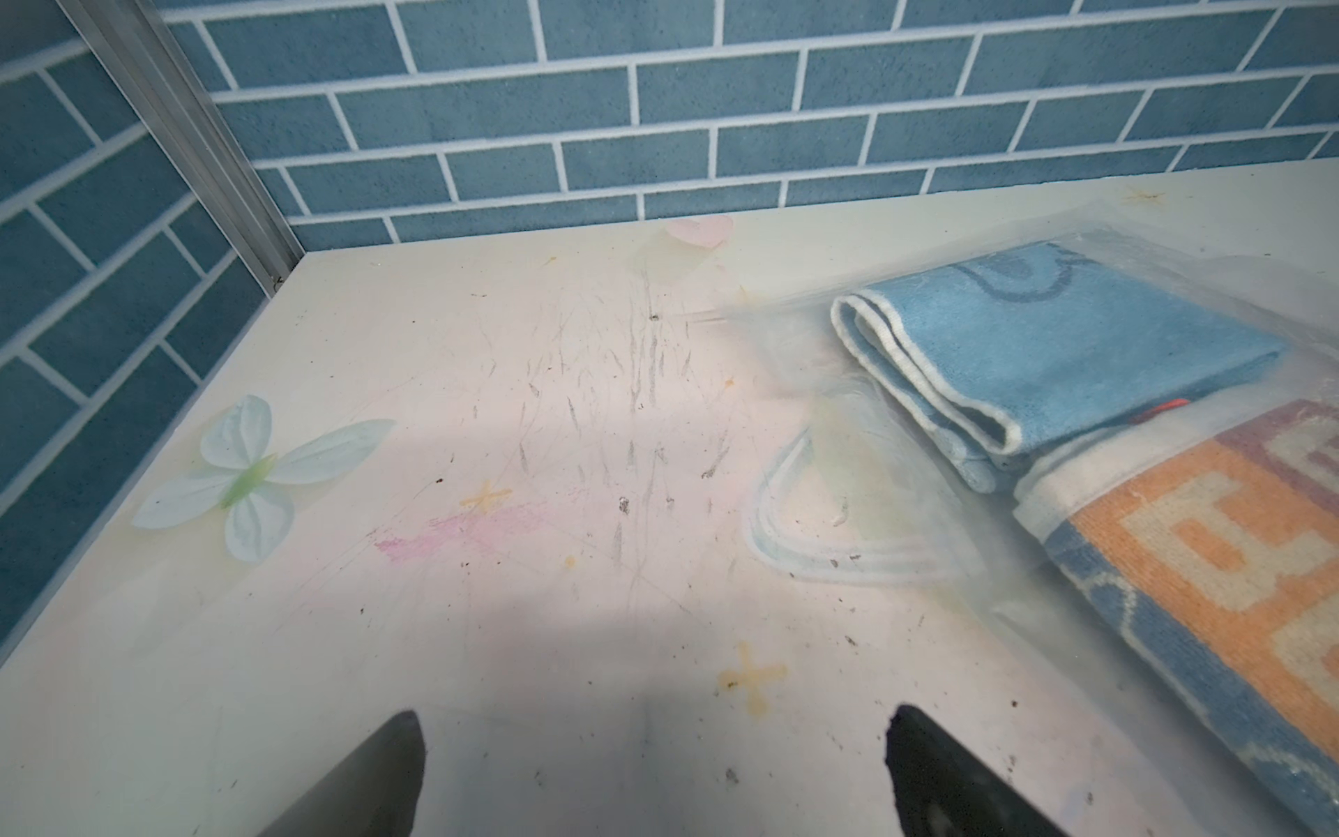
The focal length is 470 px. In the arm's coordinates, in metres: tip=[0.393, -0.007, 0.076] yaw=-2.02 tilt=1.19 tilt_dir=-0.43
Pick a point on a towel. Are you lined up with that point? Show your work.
Towel: pixel (1025, 347)
Spot straight below the gripper: (662, 777)
Offset right in the picture ≈ 0.170 m
Offset up in the picture ≈ 0.152 m
Picture right, in the arm's axes = (cos(yaw), sin(yaw)) = (cos(-2.02), sin(-2.02)) = (-0.434, -0.901)
Picture up, in the arm's axes = (-sin(yaw), cos(yaw)) = (0.901, -0.434)
Move = offset right × picture right + offset up × picture up = 0.170 × (-0.434, -0.901) + 0.152 × (0.901, -0.434) = (0.063, -0.219) m
Target = tip + move = (0.393, -0.007) + (0.063, -0.219) = (0.456, -0.226) m
Length of the move = √(0.063² + (-0.219)²) = 0.228 m
Lined up (within 0.02 m)? 0.228 ≥ 0.02, so no
